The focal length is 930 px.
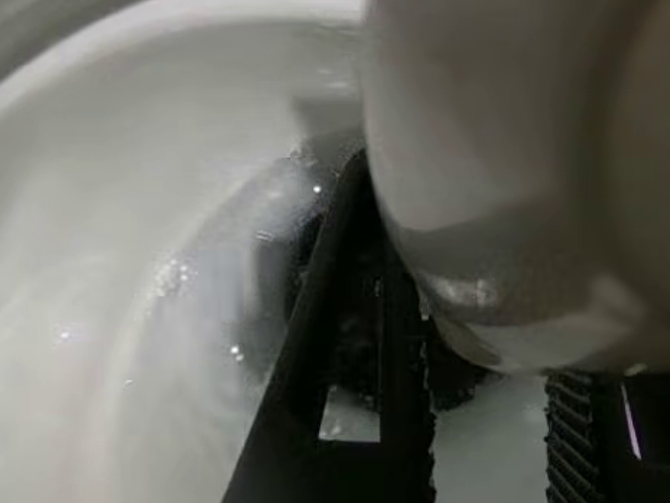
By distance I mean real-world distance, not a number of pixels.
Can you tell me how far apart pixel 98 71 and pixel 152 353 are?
0.120 metres

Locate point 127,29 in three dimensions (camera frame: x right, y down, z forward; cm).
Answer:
(-4.6, -5.0, 20.9)

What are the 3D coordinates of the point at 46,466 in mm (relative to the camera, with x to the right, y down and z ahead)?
(-92, 69, 309)

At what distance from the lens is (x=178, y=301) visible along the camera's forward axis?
310mm

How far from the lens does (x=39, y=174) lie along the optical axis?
0.245 metres

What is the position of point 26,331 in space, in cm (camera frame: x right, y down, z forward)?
(-9.2, 2.4, 28.6)

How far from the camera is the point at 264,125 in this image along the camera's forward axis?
267mm

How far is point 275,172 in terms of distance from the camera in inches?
11.51

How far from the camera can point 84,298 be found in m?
0.291

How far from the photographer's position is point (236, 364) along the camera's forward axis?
31.9 cm

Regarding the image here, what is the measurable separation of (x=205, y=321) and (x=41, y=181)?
89 mm

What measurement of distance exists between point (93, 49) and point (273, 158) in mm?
84

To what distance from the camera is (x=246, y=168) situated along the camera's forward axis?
0.286 metres

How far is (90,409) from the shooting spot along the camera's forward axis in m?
0.310

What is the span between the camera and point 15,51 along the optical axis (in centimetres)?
19.9

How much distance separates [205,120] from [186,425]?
11.9cm
